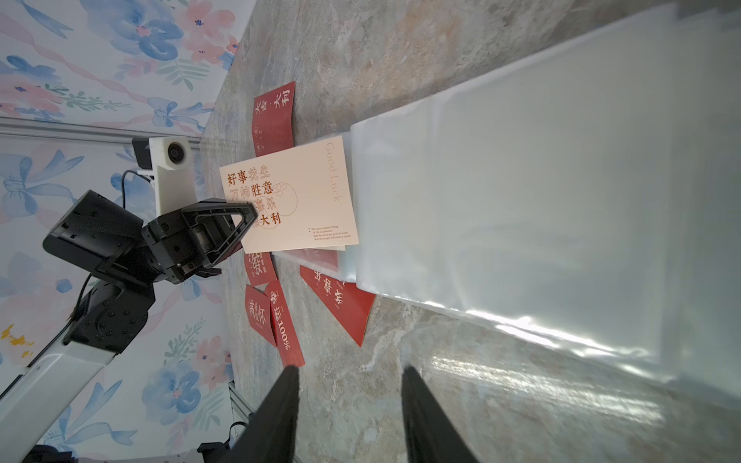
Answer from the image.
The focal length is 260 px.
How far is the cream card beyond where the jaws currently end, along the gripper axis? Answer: ~7.0 inches
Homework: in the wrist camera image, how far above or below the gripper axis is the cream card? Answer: up by 0.5 inches
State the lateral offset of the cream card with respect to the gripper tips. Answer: left by 2.3 inches
